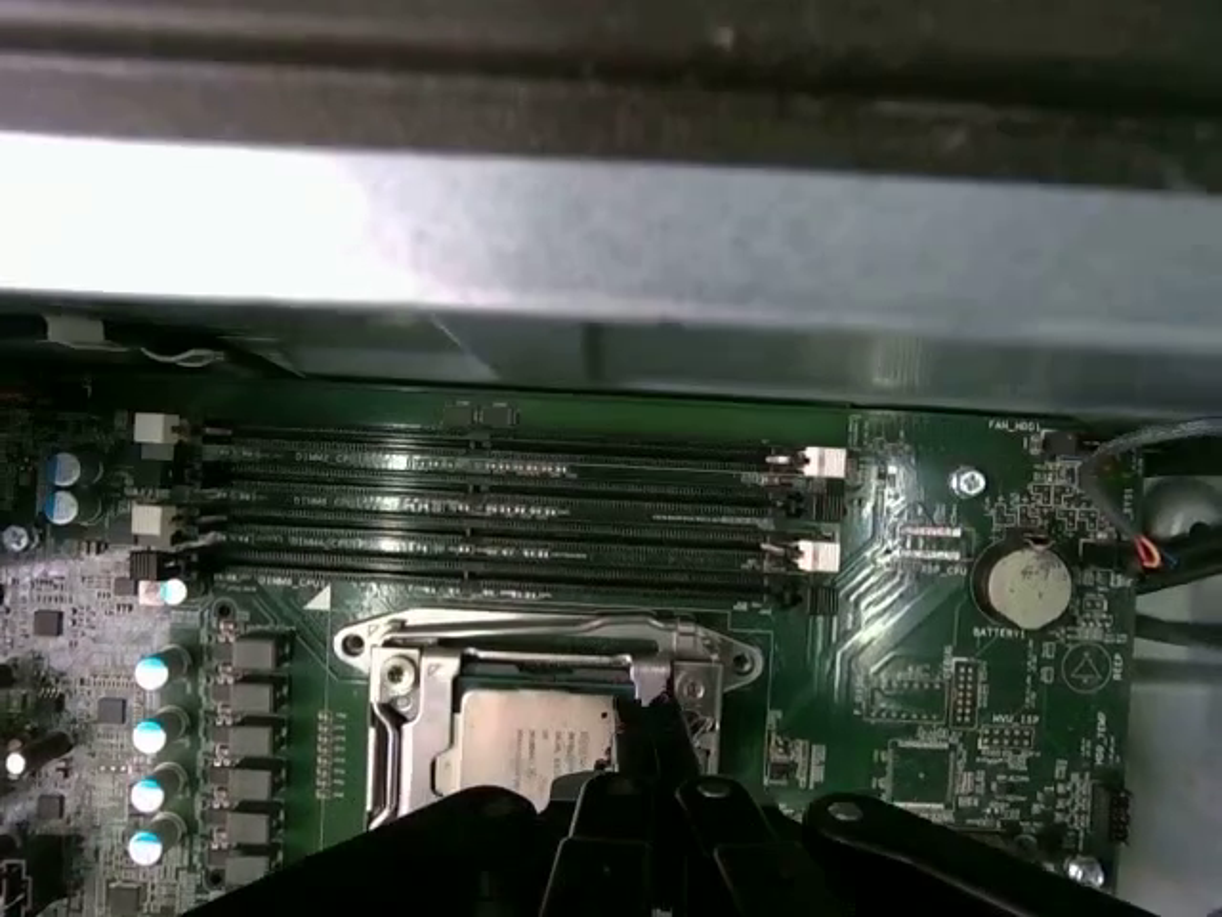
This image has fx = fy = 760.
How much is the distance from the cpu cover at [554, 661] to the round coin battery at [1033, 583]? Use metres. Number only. 0.114
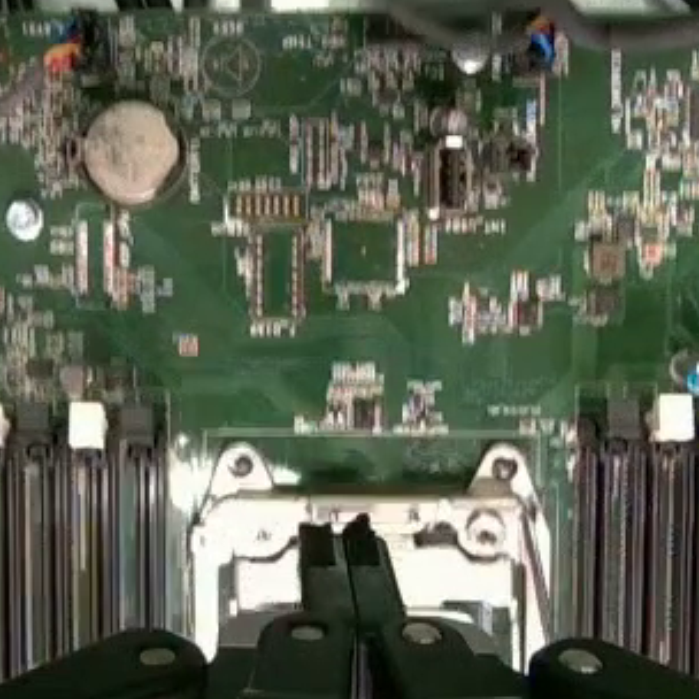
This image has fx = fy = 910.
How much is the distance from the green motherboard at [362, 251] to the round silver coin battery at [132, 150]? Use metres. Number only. 0.052
